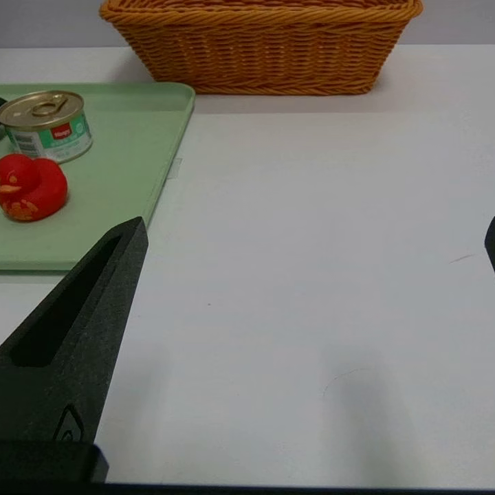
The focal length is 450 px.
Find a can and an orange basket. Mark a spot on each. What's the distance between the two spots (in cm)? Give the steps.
Can: pixel (42, 117), depth ≈ 34.0 cm
Orange basket: pixel (234, 47), depth ≈ 41.1 cm
Difference across the image ≈ 16.5 cm
Depth difference = 41.1 - 34.0 = 7.1 cm
Straight-line distance = sqrt(difference across the image^2 + depth difference^2) = sqrt(16.5^2 + 7.1^2) = 18.0 cm
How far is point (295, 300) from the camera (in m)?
0.248
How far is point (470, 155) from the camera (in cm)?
36.4
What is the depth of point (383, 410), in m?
0.198
